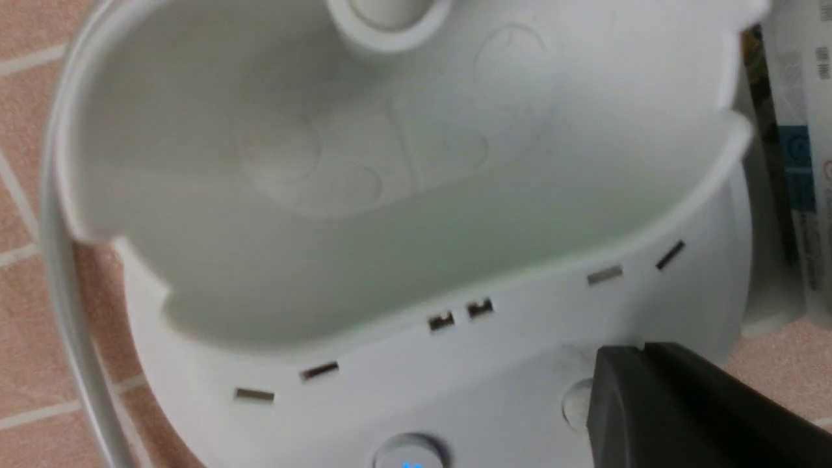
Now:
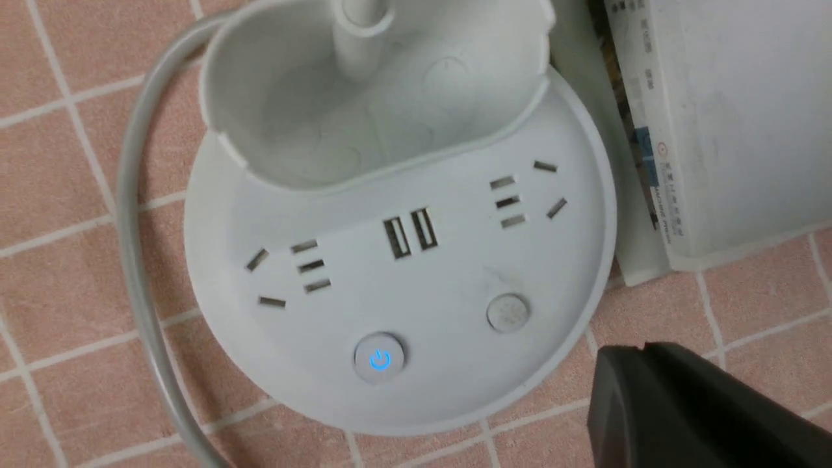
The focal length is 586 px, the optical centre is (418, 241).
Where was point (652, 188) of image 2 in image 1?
[796, 212]
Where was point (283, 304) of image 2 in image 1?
[270, 398]
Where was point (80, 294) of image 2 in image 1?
[4, 351]
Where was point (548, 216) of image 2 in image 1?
[658, 266]
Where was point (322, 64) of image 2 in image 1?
[319, 39]
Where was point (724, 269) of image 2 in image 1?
out of view
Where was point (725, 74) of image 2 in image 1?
out of view
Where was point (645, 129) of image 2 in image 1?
[797, 128]
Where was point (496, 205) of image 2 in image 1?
hidden
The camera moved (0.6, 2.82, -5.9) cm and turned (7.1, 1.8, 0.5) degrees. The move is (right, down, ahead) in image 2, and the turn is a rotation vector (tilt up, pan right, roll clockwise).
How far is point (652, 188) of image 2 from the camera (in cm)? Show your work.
Match in image 1: (796, 212)
Lens distortion: small
Corrected for the turn = (796, 212) rotated by (-7.1, -1.8, -0.5) degrees = (771, 281)
Parallax in x = 771 - 652 = 119 px
Pixels from centre = 771 - 418 = 353 px
Depth = (focal length · move right - pixels from centre · move ahead) / parallax = (586 · 0.6 - 353 · (-5.9)) / 119 = (351.6 - (-2082.7)) / 119 = 2434.3 / 119 = 20.5 cm
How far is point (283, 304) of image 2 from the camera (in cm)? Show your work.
Match in image 1: (270, 398)
Lens distortion: small
Corrected for the turn = (270, 398) rotated by (-7.1, -1.8, -0.5) degrees = (245, 482)
Parallax in y = 482 - 304 = 178 px
Pixels from centre = 482 - 241 = 241 px
Depth = (focal length · move down - pixels from centre · move ahead) / parallax = (586 · 2.82 - 241 · (-5.9)) / 178 = (1652.52 - (-1421.9)) / 178 = 3074.42 / 178 = 17.3 cm
